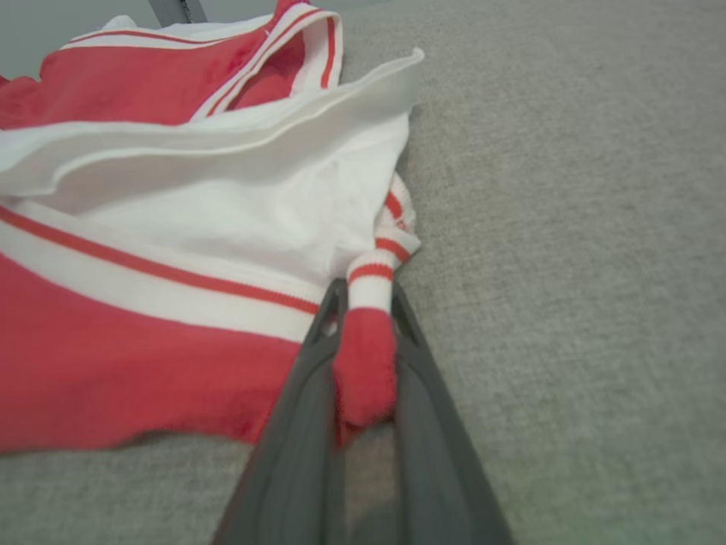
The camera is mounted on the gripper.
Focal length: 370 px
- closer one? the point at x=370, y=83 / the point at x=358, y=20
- The point at x=370, y=83
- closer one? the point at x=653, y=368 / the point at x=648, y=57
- The point at x=653, y=368
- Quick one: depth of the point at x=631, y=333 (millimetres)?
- 82 mm
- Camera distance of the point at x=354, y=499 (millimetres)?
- 72 mm
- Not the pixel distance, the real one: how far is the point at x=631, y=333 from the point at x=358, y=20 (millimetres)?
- 220 mm
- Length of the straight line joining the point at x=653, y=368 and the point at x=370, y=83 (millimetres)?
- 107 mm
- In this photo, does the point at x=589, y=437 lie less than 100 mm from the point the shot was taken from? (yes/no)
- Yes
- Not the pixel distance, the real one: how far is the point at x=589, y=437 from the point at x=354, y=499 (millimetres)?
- 48 mm
